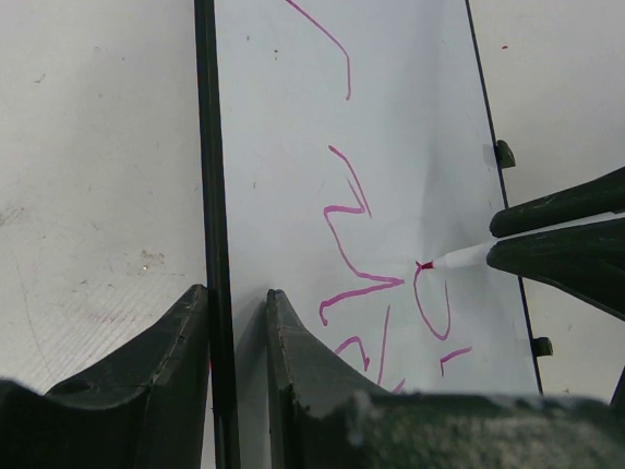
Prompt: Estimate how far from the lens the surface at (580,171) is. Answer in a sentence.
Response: The picture puts the surface at (580,171) at a depth of 462 mm.

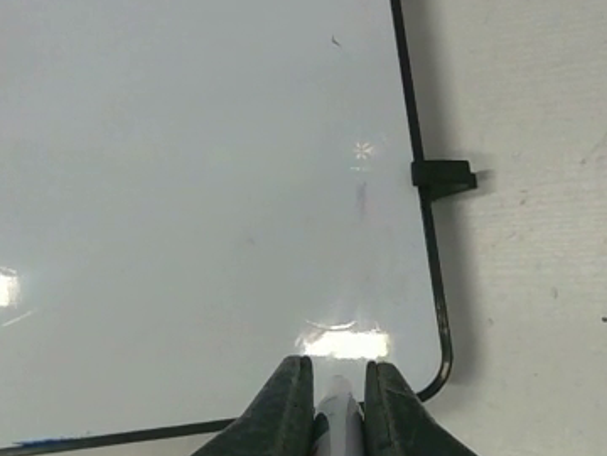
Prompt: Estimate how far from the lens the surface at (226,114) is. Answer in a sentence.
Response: The picture puts the surface at (226,114) at a depth of 405 mm.

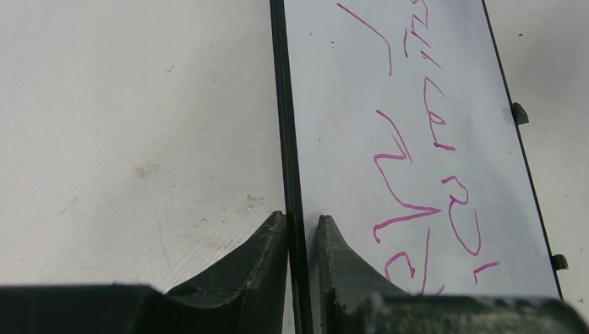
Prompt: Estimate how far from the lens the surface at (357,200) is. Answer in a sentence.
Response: The picture puts the surface at (357,200) at a depth of 168 mm.

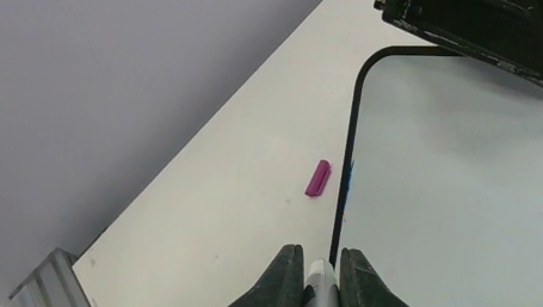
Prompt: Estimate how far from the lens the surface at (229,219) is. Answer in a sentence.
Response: The picture puts the surface at (229,219) at a depth of 587 mm.

